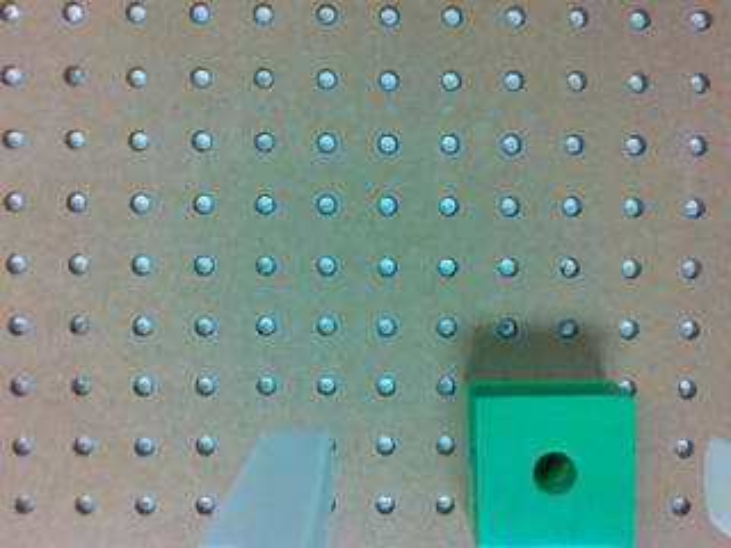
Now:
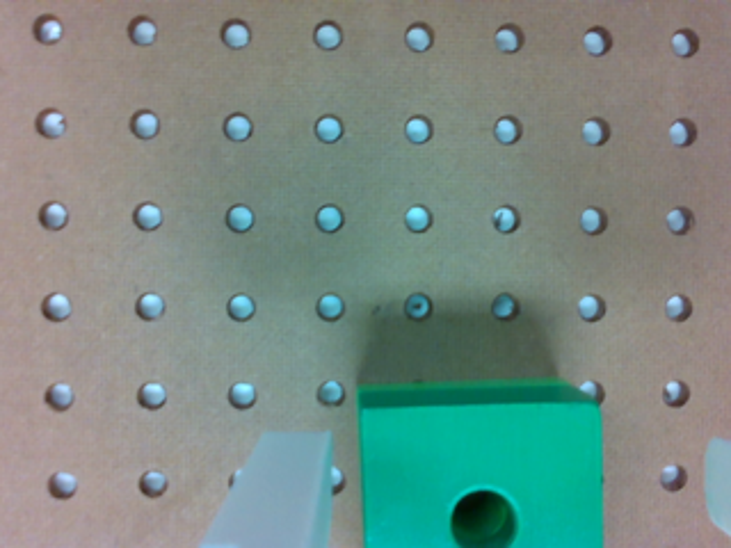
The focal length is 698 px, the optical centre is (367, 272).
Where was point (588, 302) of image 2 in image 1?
[626, 325]
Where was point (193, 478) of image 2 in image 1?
[352, 441]
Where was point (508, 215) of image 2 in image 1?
[571, 264]
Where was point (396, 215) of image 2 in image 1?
[493, 265]
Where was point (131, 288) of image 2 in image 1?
[314, 314]
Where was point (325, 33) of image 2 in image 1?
[446, 141]
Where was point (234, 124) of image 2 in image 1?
[383, 203]
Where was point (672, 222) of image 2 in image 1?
[687, 270]
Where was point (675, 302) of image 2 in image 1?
[687, 325]
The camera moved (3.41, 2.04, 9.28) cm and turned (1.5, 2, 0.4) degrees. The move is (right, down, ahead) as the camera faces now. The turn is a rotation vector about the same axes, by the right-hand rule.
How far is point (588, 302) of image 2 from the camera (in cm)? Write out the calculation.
Same point in image 1: (626, 325)
Lens distortion: small
Without the rotation = (626, 325) rotated by (-1.5, -2, -0.4) degrees = (600, 341)
Disparity in y = 341 − 302 = 39 px
Pixels from centre = 341 − 272 = 69 px
Depth = (focal length × move down − pixels from centre × move ahead) / disparity = (698 × 2.04 − 69 × 9.28) / 39 = (1423.92 − 640.32) / 39 = 783.6 / 39 = 20.1 cm
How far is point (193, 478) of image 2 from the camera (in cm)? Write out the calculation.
Same point in image 1: (352, 441)
Lens distortion: small
Without the rotation = (352, 441) rotated by (-1.5, -2, -0.4) degrees = (329, 461)
Disparity in x = 329 − 193 = 136 px
Pixels from centre = 329 − 367 = -38 px
Depth = (focal length × move right − pixels from centre × move ahead) / disparity = (698 × 3.41 − (-38) × 9.28) / 136 = (2380.18 − (-352.64)) / 136 = 2732.82 / 136 = 20.1 cm
